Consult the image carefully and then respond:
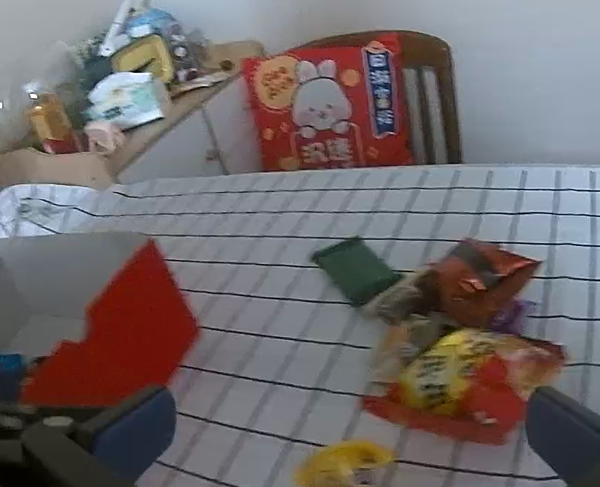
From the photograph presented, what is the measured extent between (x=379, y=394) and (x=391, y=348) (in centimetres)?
3.6

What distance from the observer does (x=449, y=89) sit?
3.506 feet

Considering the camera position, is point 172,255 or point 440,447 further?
point 172,255

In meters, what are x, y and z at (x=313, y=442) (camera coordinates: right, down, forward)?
(0.007, 0.134, 0.350)

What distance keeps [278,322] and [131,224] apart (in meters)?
0.344

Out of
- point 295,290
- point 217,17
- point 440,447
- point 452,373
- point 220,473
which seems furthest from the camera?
point 217,17

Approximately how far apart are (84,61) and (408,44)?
71.2 cm

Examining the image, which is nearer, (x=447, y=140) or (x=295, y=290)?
(x=295, y=290)

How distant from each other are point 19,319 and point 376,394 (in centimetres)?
44.7

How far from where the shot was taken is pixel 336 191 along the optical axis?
0.628 meters

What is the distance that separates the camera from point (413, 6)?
108.5 centimetres

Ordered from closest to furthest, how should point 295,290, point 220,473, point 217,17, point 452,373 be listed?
1. point 452,373
2. point 220,473
3. point 295,290
4. point 217,17

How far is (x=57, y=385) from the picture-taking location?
336mm

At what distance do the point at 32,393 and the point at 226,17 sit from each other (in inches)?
45.57

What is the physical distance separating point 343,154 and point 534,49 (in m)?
0.480

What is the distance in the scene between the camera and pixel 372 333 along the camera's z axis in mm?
421

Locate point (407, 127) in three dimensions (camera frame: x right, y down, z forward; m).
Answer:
(0.233, -0.256, 1.160)

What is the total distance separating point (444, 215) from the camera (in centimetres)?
52.7

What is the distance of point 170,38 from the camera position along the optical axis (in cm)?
119.3

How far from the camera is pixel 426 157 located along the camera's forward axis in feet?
3.941

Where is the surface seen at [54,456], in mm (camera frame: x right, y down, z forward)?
(-40, 33, 75)

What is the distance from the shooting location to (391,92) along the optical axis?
1.114 m

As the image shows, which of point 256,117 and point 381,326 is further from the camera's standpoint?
point 256,117
